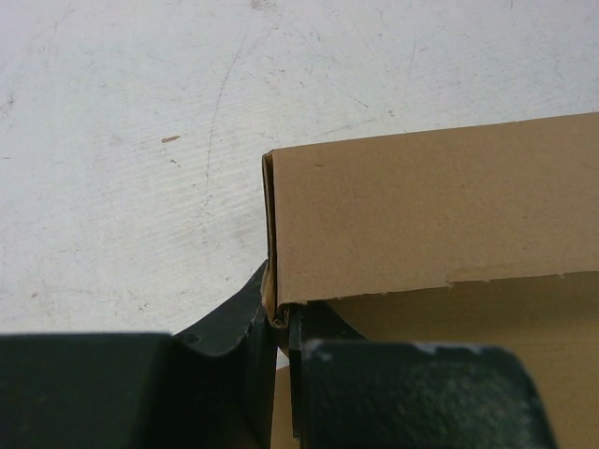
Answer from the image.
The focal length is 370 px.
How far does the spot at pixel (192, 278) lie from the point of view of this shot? 0.211 m.
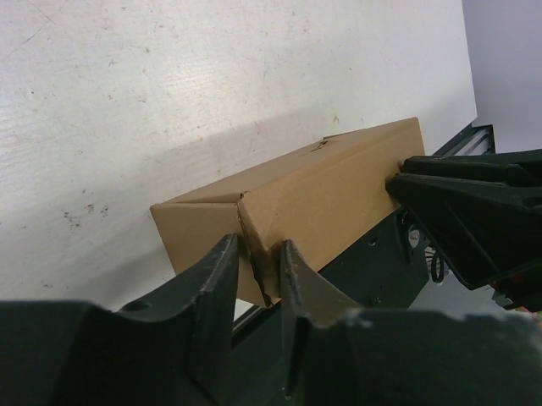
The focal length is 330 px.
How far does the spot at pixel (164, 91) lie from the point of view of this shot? 0.212 m.
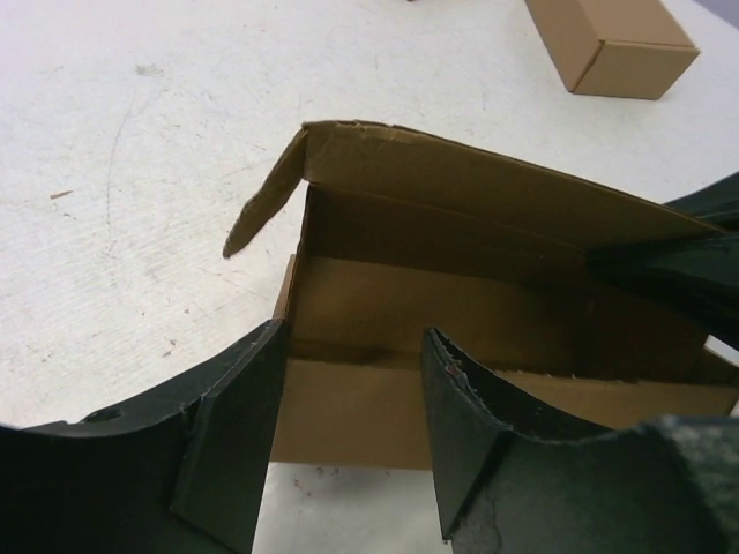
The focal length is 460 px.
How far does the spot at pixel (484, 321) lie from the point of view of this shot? 0.246 m.
